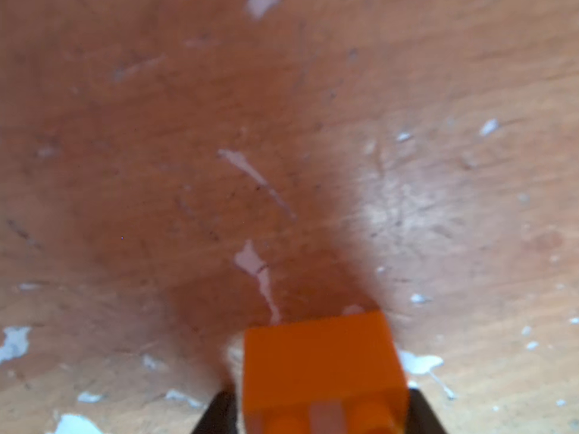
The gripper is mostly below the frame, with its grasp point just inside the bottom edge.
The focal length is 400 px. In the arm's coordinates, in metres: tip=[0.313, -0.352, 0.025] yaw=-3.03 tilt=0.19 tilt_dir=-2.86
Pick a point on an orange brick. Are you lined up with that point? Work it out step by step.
Orange brick: at (321, 371)
Going straight down, the gripper lands at: (317, 412)
Gap right in the image ≈ -0.001 m
Gap up in the image ≈ 0.020 m
Image right, in the arm's axes = (cos(yaw), sin(yaw)) = (cos(-3.03), sin(-3.03)) = (-0.994, -0.111)
Image up, in the arm's axes = (-sin(yaw), cos(yaw)) = (0.111, -0.994)
Move = gap right · image right + gap up · image up = -0.001 · (-0.994, -0.111) + 0.020 · (0.111, -0.994) = (0.003, -0.020) m
New position = tip + move = (0.313, -0.352) + (0.003, -0.020) = (0.316, -0.372) m
Length of the move = √(0.003² + (-0.020)²) = 0.02022 m
Lined up (within 0.02 m)? 0.02022 ≥ 0.02, so no
